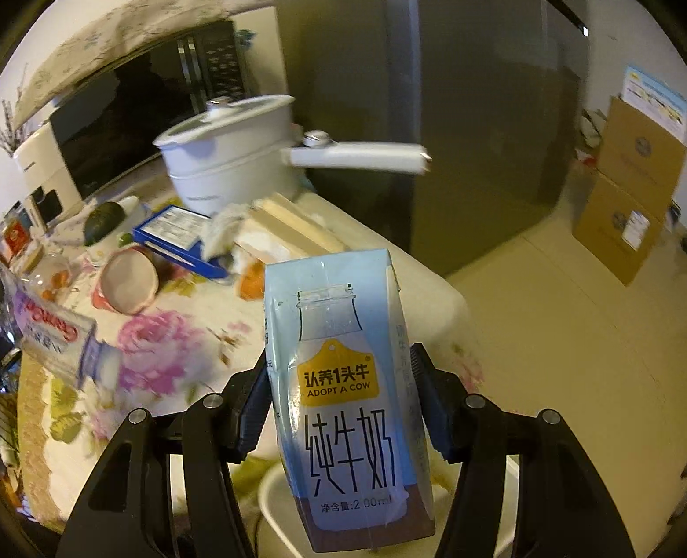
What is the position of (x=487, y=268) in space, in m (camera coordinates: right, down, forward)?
(0.413, -0.033, 0.701)

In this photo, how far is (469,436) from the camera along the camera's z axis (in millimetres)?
63

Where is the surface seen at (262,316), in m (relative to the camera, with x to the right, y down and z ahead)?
(-0.088, 0.040, 0.284)

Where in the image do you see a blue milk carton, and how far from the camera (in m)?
[346,400], 0.082 m

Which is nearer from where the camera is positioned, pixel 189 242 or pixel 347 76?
pixel 189 242

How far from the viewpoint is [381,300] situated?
0.098 metres

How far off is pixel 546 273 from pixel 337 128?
2.379 ft

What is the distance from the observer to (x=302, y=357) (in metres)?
0.090

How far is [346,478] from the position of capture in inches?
2.77

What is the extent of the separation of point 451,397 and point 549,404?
1.941 feet

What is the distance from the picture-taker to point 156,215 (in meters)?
0.335

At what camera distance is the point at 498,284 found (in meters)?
0.657

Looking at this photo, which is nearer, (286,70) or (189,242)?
(189,242)

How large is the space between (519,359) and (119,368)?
0.742m

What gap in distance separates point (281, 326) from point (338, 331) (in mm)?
21

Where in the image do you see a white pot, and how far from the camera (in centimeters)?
[232,145], 30.2 centimeters

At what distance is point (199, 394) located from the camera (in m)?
0.222

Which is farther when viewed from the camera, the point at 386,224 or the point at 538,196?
the point at 538,196

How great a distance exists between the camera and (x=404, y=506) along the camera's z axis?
0.066 metres
